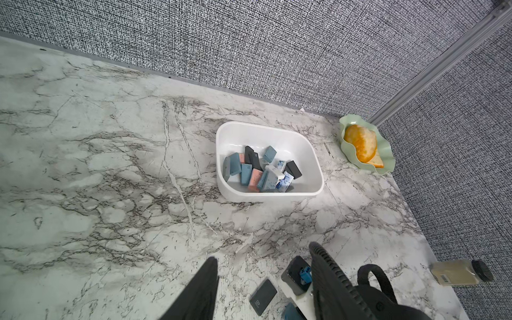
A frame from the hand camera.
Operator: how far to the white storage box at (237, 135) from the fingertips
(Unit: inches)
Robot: 13.2in
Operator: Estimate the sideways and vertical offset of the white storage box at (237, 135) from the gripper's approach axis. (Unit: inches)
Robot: left: 2.1in / down: 1.7in
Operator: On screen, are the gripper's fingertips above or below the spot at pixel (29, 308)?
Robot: above
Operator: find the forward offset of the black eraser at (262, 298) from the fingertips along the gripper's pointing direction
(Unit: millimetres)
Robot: 107mm
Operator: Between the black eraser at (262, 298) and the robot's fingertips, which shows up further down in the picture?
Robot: the black eraser at (262, 298)
